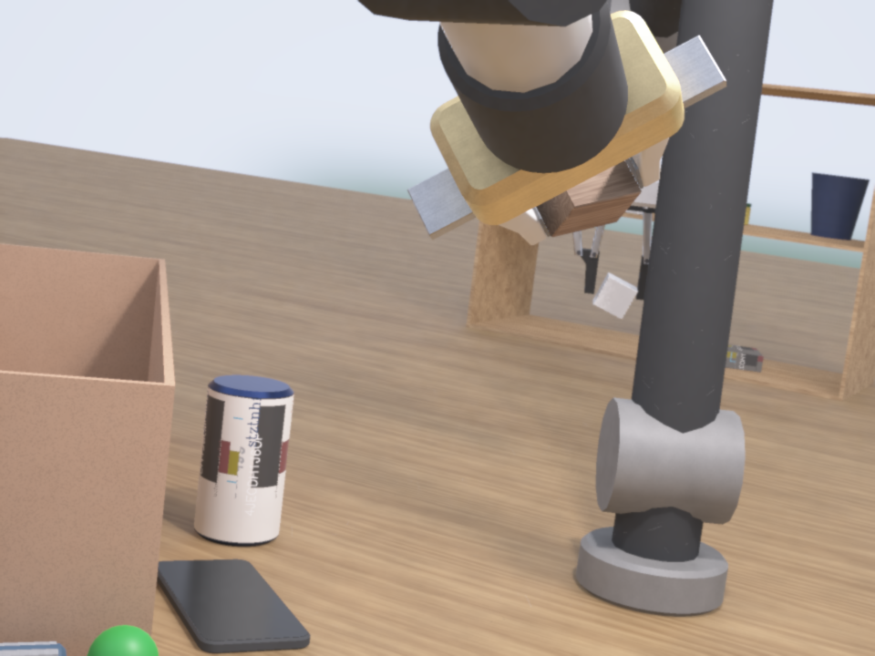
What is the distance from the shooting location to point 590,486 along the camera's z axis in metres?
1.361

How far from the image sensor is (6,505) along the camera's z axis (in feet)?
2.549

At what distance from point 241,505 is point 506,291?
1448 mm

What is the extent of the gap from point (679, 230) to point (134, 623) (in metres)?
0.478

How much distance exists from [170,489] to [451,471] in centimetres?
30.1

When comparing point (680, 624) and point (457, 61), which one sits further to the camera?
point (680, 624)

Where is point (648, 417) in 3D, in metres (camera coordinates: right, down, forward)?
(0.157, 0.067, 1.015)

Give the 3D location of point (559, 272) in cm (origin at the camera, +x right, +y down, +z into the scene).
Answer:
(30.9, -14.0, 347.0)

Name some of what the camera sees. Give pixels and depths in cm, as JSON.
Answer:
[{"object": "can", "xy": [243, 460], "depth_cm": 103.0}]

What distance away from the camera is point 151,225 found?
3.401 meters

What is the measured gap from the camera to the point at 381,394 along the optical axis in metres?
1.685

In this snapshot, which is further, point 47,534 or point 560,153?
point 47,534

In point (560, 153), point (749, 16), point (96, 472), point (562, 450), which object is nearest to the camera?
point (560, 153)

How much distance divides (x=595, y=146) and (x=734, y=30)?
55.1cm

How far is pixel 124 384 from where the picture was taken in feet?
2.555

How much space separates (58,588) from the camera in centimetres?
79.1

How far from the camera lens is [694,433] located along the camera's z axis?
1.010m

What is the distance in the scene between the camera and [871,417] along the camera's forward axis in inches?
76.41
